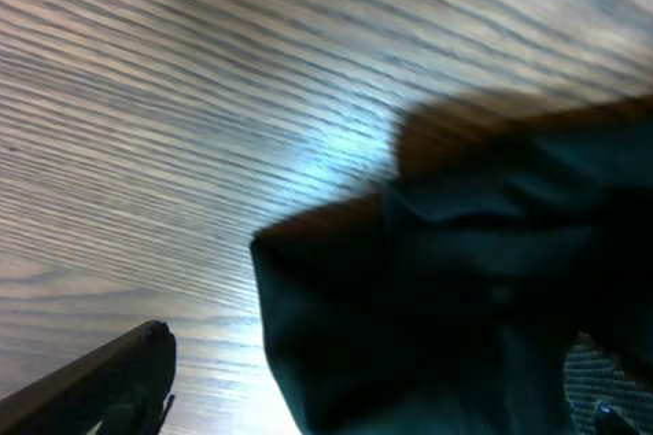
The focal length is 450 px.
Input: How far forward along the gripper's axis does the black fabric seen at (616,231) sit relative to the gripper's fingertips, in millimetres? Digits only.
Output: 41
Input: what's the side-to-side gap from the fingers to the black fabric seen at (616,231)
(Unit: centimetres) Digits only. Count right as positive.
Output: 7.3
